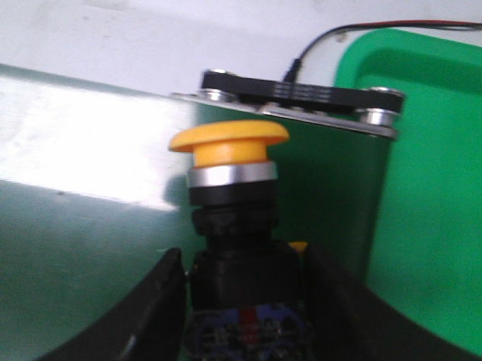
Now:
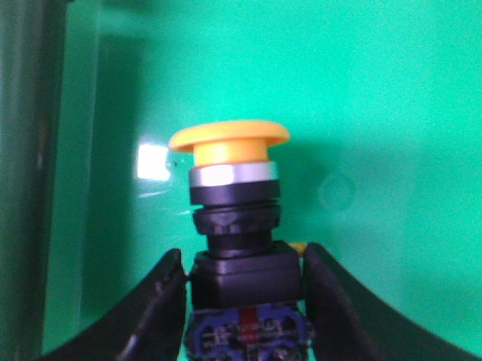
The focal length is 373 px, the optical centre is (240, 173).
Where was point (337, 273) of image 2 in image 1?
on the gripper
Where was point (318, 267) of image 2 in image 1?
on the gripper
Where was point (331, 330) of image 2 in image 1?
on the gripper
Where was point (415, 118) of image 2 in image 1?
out of view
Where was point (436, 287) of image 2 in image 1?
out of view
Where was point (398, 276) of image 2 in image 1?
out of view
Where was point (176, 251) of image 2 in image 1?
on the gripper
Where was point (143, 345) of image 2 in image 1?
on the gripper
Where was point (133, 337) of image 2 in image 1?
on the gripper
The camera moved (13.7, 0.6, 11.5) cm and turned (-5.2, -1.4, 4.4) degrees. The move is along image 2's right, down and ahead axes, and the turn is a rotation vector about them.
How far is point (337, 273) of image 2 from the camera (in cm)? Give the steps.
Same point in image 1: it moves with the camera, so can't triangulate
Depth ≈ 9.2 cm
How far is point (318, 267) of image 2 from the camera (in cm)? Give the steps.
Same point in image 1: it moves with the camera, so can't triangulate
Depth ≈ 9.8 cm
